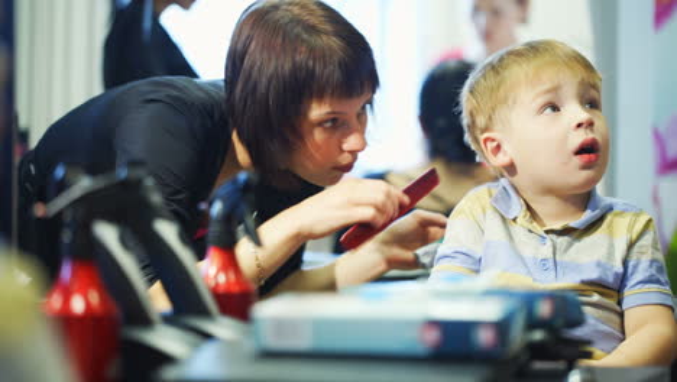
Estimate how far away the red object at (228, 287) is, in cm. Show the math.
Edges: (209, 247), (247, 320)
True size ≈ 7.4 cm
Apparent size = √((247 − 209)² + (320 − 247)²) = 82 px
Focal length ≈ 1890 px
Depth = focal length × true size ÷ apparent size = 1890 × 7.4 ÷ 82 = 170.6 cm
